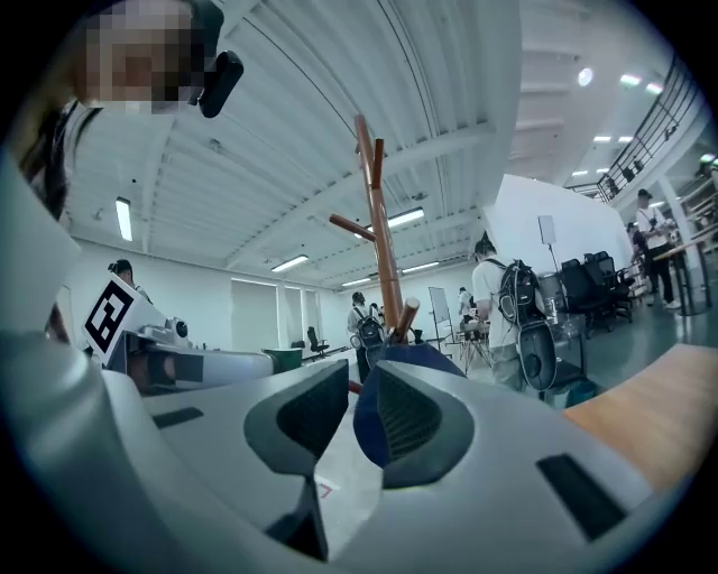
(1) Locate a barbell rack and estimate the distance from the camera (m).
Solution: Barbell rack not found
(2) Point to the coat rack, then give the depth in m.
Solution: (381, 225), 0.3 m
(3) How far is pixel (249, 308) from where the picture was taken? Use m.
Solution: 4.2
